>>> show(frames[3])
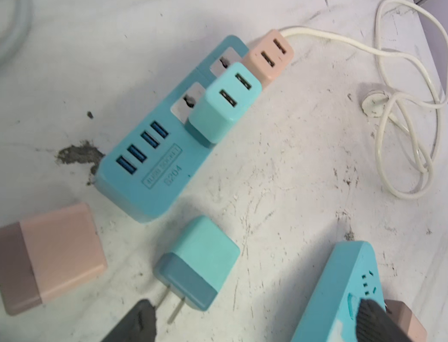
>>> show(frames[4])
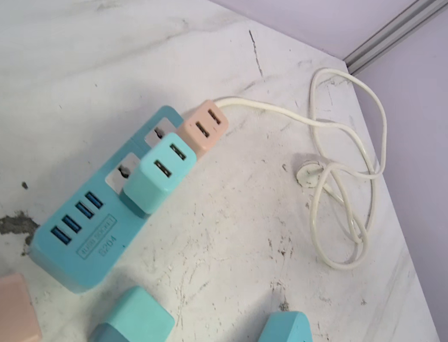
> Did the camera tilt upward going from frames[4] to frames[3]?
no
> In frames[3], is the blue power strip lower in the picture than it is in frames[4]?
no
